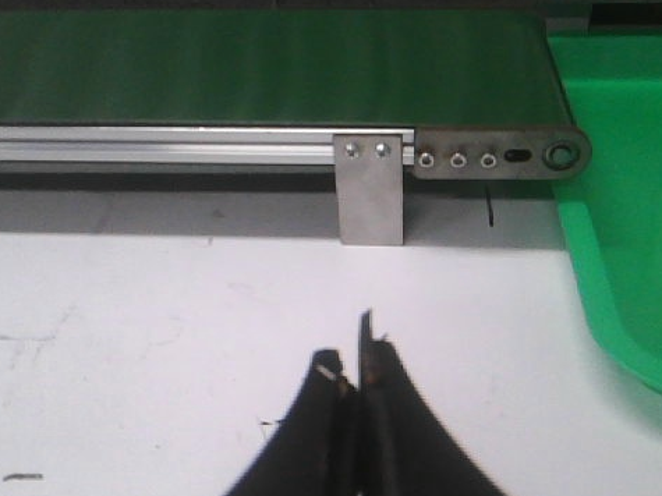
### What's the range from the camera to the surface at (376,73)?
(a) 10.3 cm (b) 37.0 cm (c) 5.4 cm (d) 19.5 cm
b

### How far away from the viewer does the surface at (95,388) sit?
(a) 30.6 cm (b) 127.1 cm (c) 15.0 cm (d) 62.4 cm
a

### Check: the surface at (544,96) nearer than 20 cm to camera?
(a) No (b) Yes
a

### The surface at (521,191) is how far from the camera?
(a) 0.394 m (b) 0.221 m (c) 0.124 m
a

